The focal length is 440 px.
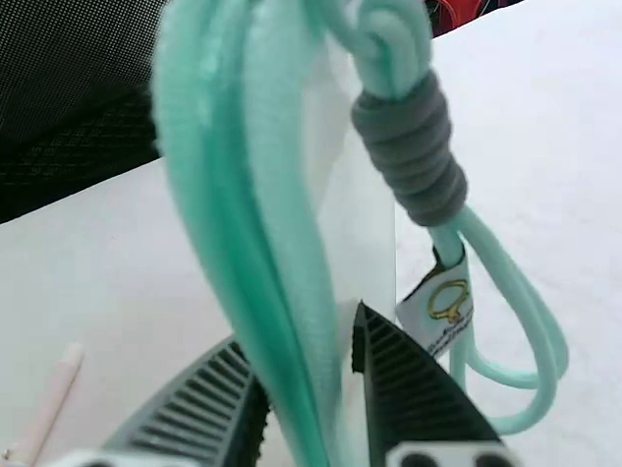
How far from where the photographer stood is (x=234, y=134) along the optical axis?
0.242 feet

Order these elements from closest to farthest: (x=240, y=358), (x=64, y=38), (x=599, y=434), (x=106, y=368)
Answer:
(x=240, y=358) < (x=599, y=434) < (x=106, y=368) < (x=64, y=38)

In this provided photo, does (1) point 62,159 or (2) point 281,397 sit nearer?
(2) point 281,397

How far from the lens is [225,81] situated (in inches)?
2.84

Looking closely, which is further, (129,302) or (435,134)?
(129,302)

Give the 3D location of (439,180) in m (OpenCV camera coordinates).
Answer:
(0.030, -0.012, 0.104)

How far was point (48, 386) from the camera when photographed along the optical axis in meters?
0.265

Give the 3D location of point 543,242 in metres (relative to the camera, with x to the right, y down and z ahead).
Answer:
(0.151, 0.006, 0.289)

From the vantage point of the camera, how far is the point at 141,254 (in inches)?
13.14

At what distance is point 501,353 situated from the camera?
0.241 m

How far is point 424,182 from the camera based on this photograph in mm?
102

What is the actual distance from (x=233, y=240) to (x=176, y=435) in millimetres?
39

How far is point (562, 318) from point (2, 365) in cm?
34.1

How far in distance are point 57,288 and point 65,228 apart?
64 millimetres

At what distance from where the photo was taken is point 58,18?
55.2cm

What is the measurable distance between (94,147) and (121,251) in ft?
1.158

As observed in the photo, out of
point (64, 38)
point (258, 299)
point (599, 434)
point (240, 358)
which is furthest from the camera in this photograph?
point (64, 38)

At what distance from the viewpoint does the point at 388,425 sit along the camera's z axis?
8.7 centimetres

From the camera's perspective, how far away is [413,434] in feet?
0.274

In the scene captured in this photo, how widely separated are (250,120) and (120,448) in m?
0.064

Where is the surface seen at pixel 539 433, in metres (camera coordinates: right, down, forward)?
(0.109, 0.095, 0.211)

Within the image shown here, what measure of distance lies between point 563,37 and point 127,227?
0.482 meters

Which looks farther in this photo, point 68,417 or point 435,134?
point 68,417
